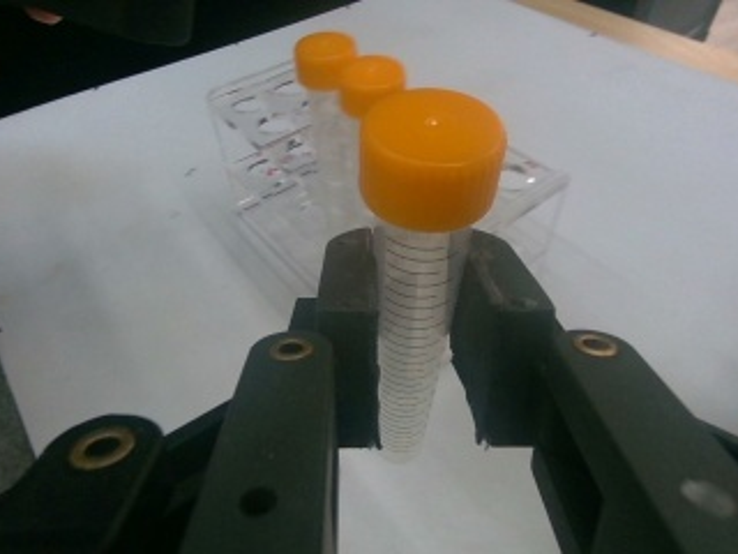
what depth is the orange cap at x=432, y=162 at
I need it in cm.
5.9 centimetres, roughly.
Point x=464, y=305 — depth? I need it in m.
0.086 metres, roughly.
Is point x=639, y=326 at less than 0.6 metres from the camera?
Yes
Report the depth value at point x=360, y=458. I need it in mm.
196 millimetres.
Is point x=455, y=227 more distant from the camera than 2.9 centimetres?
Yes
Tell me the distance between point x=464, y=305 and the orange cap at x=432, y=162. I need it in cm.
It comes to 3.5 centimetres.
